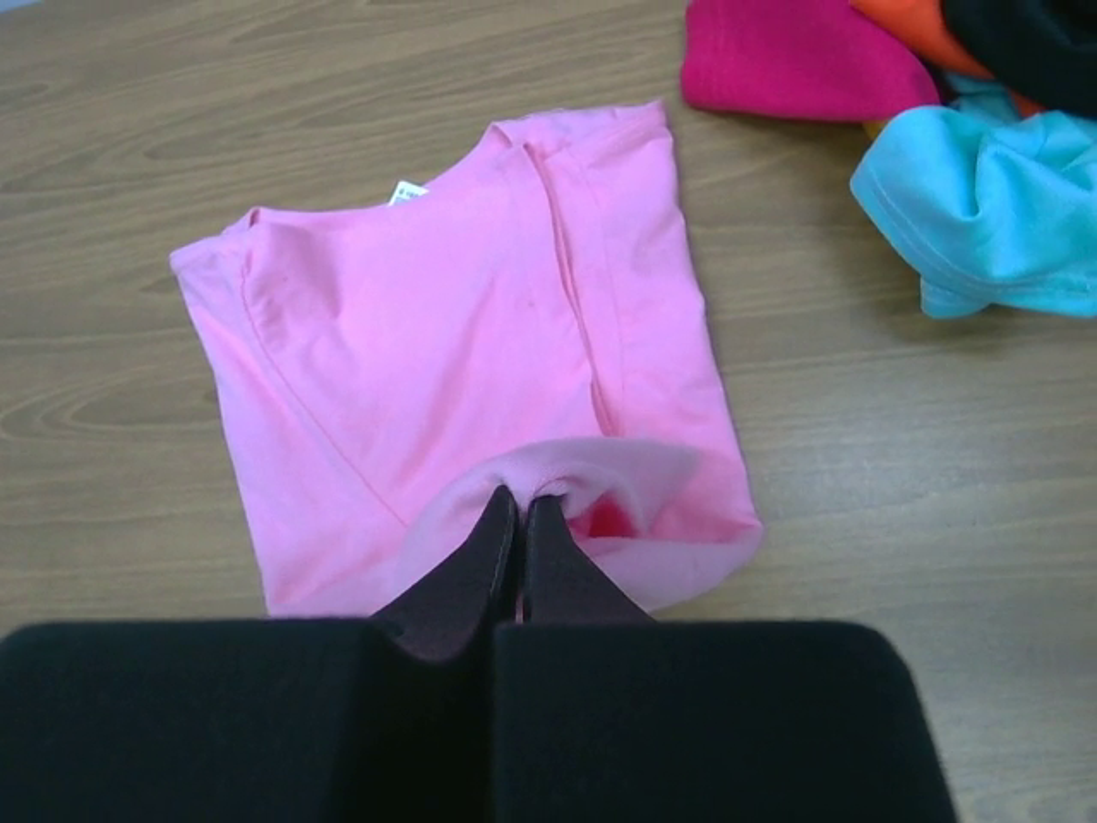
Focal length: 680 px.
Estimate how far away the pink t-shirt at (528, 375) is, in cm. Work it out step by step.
True size ≈ 26.5 cm
Endpoints: (229, 444), (707, 335)
Apparent size = sqrt((707 - 229)^2 + (444 - 335)^2) = 490 px
Distance from the camera = focal length * true size / apparent size = 680 * 26.5 / 490 = 36.8 cm
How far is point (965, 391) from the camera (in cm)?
29.8
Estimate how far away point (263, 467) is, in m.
0.371
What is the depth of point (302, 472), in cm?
36.6
